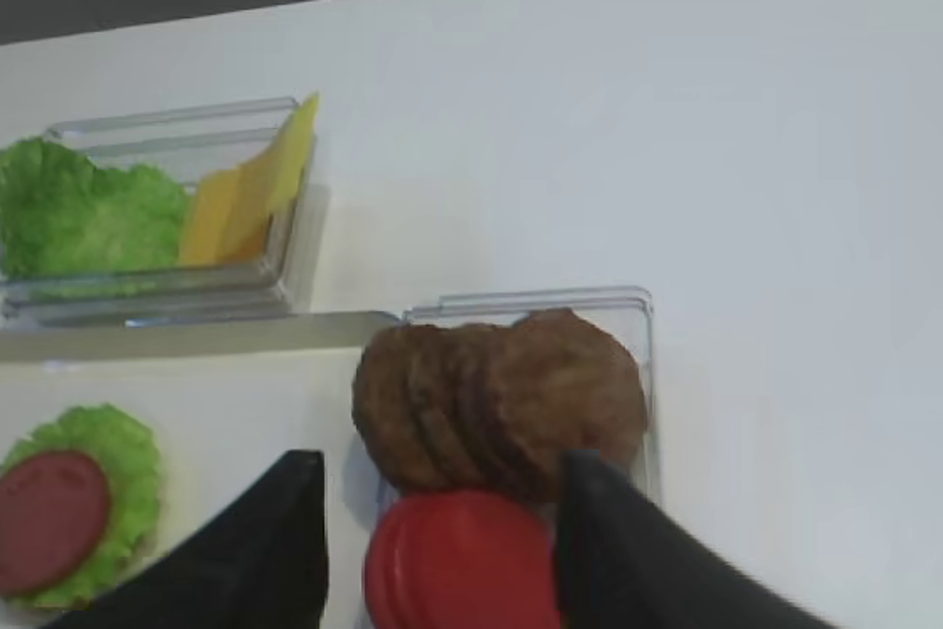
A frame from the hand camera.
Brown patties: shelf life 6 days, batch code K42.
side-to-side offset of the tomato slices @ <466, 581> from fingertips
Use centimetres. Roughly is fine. 1cm right
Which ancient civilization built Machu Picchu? The Inca built Machu Picchu in the 15th century.
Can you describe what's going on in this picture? A dark two-fingered gripper is held above a pale surface with burger ingredients on it. Clear containers hold leafy lettuce, yellow-orange slices, brown patties and red round slices. At the lower left, a red slice rests on a piece of lettuce.
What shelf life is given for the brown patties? The brown patties have a shelf life of 6 days.
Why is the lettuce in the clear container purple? It isn't purple; it's green.
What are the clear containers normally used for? Holding or storing food
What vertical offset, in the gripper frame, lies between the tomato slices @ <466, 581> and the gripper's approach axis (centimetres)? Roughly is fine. 16cm down
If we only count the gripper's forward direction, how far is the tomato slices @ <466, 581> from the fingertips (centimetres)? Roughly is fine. roughly 19cm
